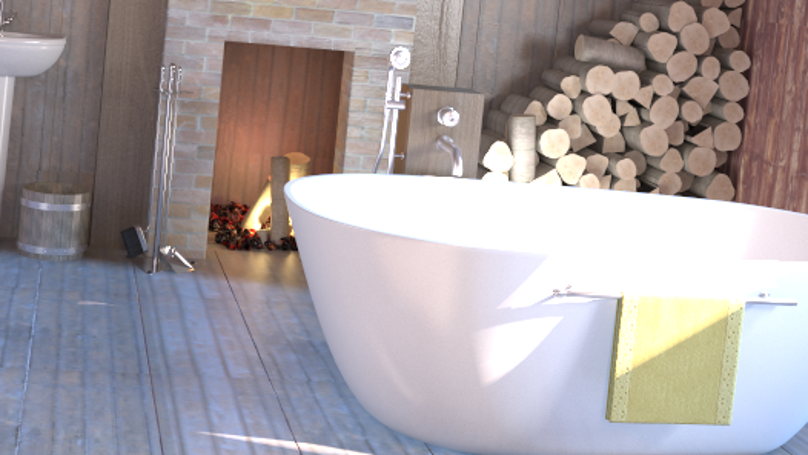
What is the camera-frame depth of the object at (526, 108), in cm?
623.9
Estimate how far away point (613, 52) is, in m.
6.069
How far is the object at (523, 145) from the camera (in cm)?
603.0
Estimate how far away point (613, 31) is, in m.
6.271
